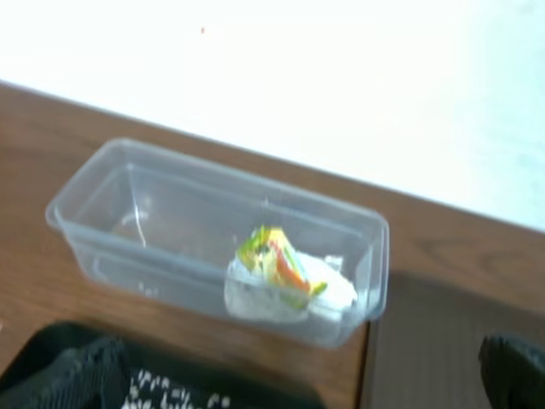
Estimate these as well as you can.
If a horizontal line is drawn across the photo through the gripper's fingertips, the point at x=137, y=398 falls below it.
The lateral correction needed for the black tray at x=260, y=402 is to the left.
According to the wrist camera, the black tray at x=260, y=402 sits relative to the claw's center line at 23.5 centimetres down.
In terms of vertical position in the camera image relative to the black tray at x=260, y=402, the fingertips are further up.
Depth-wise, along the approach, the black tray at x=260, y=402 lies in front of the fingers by 17.3 centimetres.
